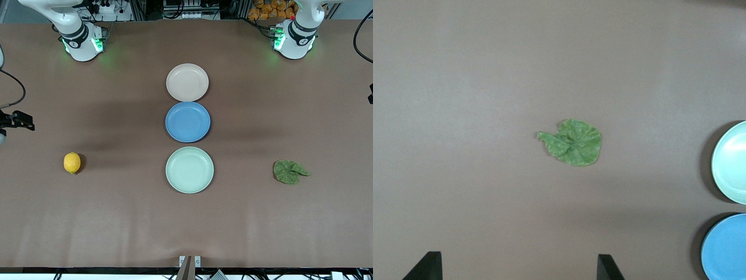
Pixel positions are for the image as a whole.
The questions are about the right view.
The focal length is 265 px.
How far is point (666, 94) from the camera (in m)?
0.60
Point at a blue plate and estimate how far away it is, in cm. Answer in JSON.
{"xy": [729, 252], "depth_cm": 63.5}
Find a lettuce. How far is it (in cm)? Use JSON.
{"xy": [574, 142], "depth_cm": 61.1}
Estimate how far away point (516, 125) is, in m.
0.61
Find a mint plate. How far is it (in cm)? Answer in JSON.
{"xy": [736, 162], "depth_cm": 61.0}
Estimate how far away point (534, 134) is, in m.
0.61
